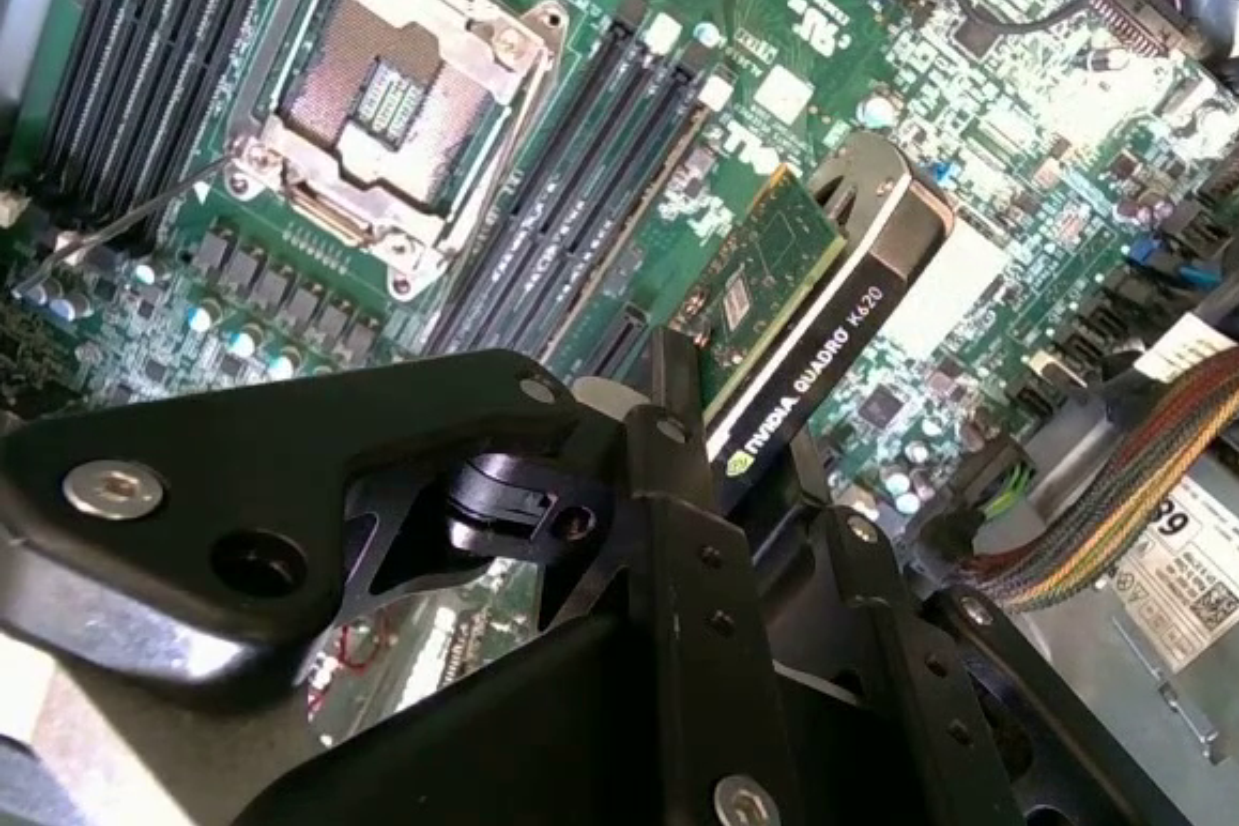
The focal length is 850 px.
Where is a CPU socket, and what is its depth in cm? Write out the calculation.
Position in the image: (388, 131)
Endpoints: (277, 61), (507, 164)
Span in pixels = √((507 − 277)² + (164 − 61)²) = 252 px
Actual span ≈ 7.1 cm
Depth = focal length × actual span ÷ span in pixels = 850 × 7.1 ÷ 252 = 23.9 cm
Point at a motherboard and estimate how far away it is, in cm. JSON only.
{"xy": [454, 138], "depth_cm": 25.0}
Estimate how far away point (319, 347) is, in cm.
28.1
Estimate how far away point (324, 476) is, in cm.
7.6
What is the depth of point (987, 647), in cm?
11.3
